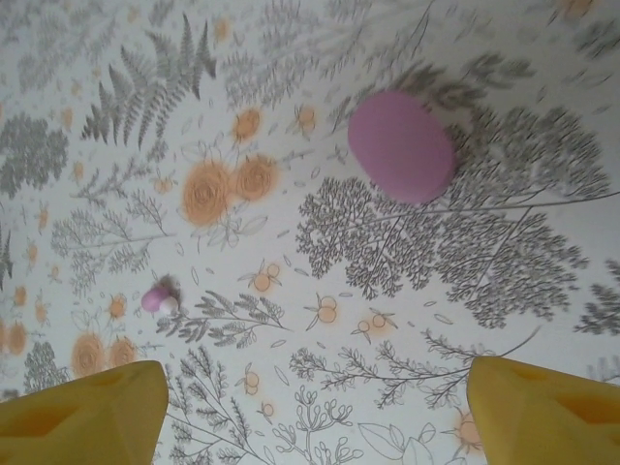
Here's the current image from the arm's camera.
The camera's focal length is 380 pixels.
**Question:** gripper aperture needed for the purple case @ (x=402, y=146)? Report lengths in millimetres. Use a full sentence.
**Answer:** From the image, the width of the purple case @ (x=402, y=146) is estimated at 41 mm.

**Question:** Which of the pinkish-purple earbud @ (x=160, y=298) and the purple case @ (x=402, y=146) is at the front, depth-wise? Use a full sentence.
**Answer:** Weighing the pinkish-purple earbud @ (x=160, y=298) against the purple case @ (x=402, y=146) for camera distance, the nearer is the purple case.

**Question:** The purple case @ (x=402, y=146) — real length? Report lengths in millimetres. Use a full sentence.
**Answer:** Taking its longest dimension, the purple case @ (x=402, y=146) measures about 60 mm.

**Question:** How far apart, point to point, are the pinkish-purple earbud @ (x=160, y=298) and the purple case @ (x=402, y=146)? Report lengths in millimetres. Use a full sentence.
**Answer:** The distance of the pinkish-purple earbud @ (x=160, y=298) from the purple case @ (x=402, y=146) is about 189 mm.

